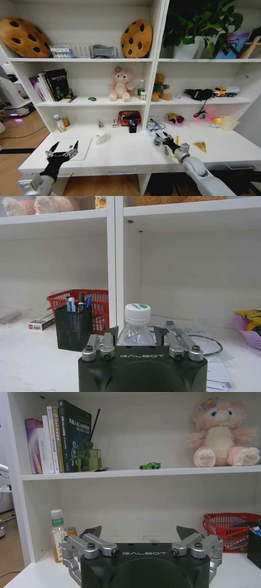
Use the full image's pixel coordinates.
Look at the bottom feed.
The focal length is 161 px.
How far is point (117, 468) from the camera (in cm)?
77.8
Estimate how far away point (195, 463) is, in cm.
57.8
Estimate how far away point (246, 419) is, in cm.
69.6
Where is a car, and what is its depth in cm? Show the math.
Location: (150, 466)
Endpoints: (139, 466), (160, 465)
Size in pixels = √((160 - 139)² + (466 - 465)²) = 21 px
Actual size ≈ 8.1 cm
Distance from the camera = focal length · actual size / size in pixels = 161 · 8.1 / 21 = 62.1 cm
